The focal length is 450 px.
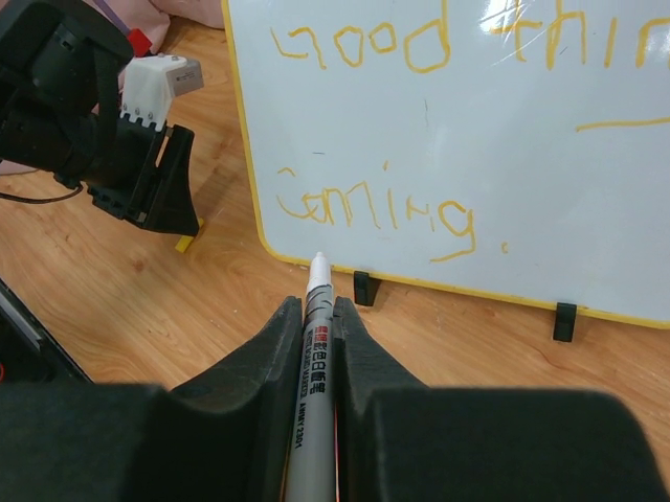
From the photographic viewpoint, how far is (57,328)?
1.617 feet

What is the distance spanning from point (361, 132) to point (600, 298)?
20.6 centimetres

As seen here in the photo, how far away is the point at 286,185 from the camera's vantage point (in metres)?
0.382

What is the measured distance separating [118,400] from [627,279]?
0.339 meters

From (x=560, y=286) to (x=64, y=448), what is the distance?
34.1 cm

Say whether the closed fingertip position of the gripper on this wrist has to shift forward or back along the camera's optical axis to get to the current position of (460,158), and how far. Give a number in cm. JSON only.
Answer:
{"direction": "forward", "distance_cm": 16.0}

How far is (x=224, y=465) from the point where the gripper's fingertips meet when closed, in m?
0.096

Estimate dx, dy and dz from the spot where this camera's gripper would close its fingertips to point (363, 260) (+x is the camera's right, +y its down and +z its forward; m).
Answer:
(0.030, -0.010, 0.234)

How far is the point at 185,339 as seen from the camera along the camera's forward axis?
0.441m

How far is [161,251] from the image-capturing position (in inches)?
19.70

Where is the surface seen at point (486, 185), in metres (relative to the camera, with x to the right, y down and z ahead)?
(0.105, -0.045, 0.310)

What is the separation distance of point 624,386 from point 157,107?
1.394ft

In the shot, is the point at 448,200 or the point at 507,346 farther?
the point at 507,346

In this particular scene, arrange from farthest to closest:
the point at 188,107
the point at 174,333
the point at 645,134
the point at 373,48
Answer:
the point at 188,107
the point at 174,333
the point at 373,48
the point at 645,134

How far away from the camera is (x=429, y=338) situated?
0.374 metres

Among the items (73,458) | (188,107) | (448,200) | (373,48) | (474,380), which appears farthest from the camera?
(188,107)

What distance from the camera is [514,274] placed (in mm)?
332

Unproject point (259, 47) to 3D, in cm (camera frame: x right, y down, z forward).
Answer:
(-5.6, -15.2, 33.4)

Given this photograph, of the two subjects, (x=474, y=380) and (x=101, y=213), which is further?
(x=101, y=213)

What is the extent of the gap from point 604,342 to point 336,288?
0.221 metres

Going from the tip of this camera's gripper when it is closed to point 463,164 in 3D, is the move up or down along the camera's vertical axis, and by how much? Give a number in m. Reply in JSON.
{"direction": "up", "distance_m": 0.078}

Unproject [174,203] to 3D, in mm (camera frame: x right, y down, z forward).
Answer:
(-155, -46, 436)

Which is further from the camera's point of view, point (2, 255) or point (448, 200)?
point (2, 255)

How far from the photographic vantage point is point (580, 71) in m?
0.256

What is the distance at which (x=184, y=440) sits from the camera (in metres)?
0.044

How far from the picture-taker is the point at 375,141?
329mm

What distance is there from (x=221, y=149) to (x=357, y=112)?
274 millimetres
